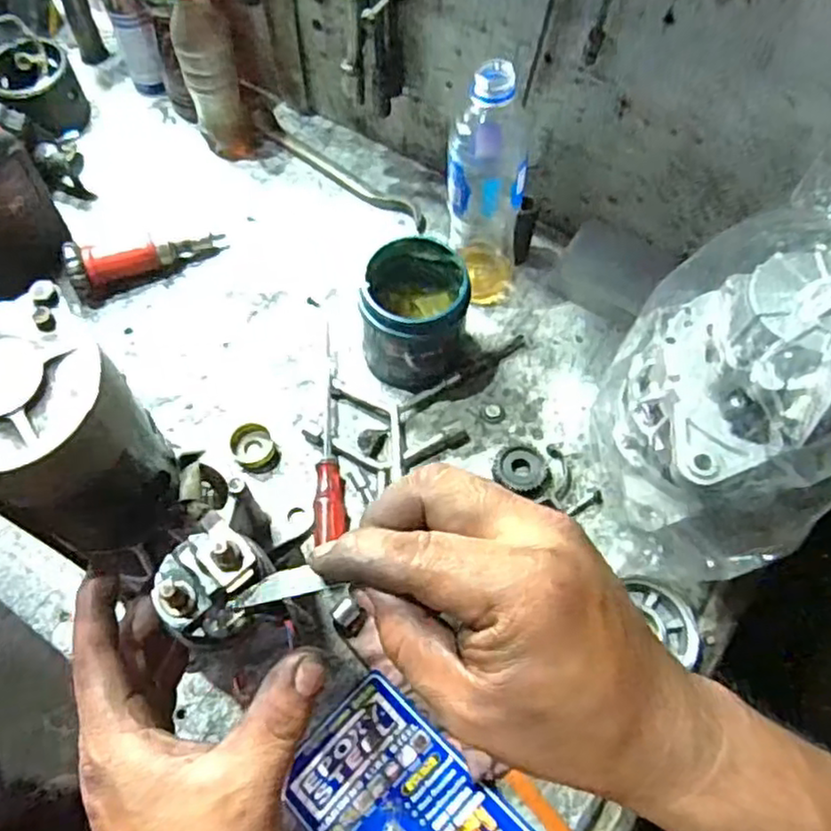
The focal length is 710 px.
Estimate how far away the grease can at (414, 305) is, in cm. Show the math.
Edges: (414, 235), (414, 393)
Real size across the line of sight: about 13.4 cm
Apparent size = 393 - 235 = 158 px
Depth = focal length * real size / apparent size = 710 * 13.4 / 158 = 60.2 cm
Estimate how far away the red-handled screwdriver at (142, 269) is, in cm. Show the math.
Edges: (63, 257), (225, 246)
Real size across the line of sight: about 15.8 cm
Apparent size = sqrt((225 - 63)^2 + (257 - 246)^2) = 162 px
Depth = focal length * real size / apparent size = 710 * 15.8 / 162 = 69.2 cm
